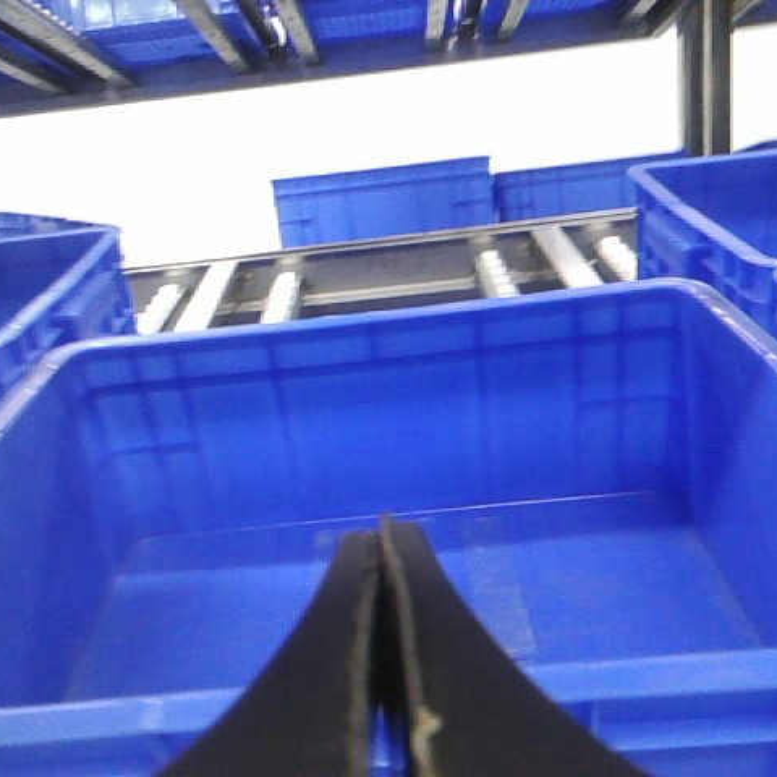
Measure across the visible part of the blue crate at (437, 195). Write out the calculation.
Physical size ≈ 41.5 cm
Opposite edges: (278, 214), (490, 189)
Apparent size = √((490 − 278)² + (214 − 189)²) = 213 px
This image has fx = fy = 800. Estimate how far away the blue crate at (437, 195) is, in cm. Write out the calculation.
Depth = focal length × physical size ÷ apparent size = 800 × 41.5 ÷ 213 = 155.9 cm
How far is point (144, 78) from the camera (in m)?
2.070
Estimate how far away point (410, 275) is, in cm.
120.9
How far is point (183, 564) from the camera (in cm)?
57.0
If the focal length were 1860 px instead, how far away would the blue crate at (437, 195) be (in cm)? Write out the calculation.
Depth = focal length × physical size ÷ apparent size = 1860 × 41.5 ÷ 213 = 362.4 cm
